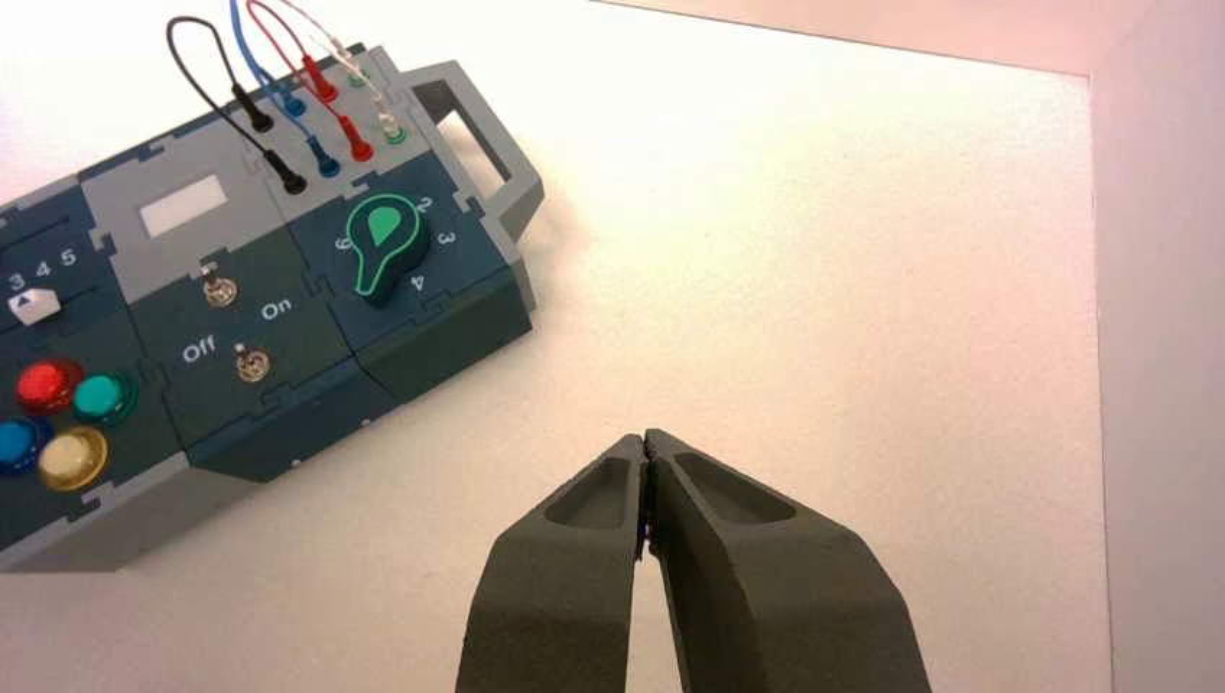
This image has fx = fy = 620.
- What does the green pointer at pixel (384, 227) measure across?
Options: 2 cm | 4 cm
- 4 cm
